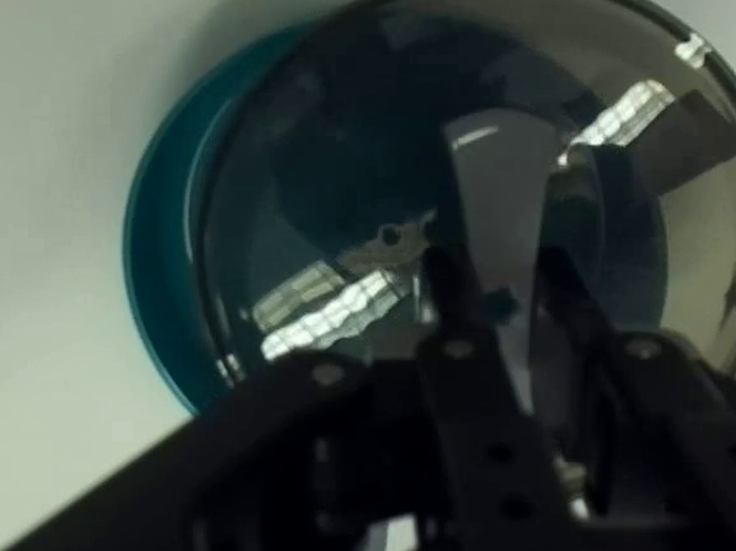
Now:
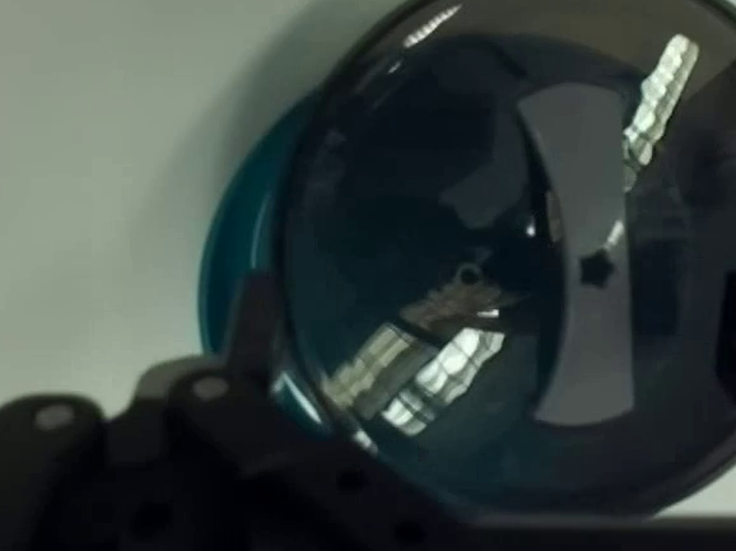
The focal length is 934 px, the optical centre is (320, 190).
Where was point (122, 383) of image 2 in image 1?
[25, 301]
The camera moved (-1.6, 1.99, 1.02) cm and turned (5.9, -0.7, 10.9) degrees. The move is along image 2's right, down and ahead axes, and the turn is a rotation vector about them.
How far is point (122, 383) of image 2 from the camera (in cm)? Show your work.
In image 1: (25, 301)
Lens distortion: small
Without the rotation = (25, 301) rotated by (-5.9, 0.7, -10.9) degrees = (67, 453)
Parallax in y = 453 − 383 = 70 px
Pixels from centre = 453 − 190 = 263 px
Depth = (focal length × move down − pixels from centre × move ahead) / parallax = (934 × 1.99 − 263 × 1.02) / 70 = (1858.66 − 268.26) / 70 = 1590.4 / 70 = 22.7 cm
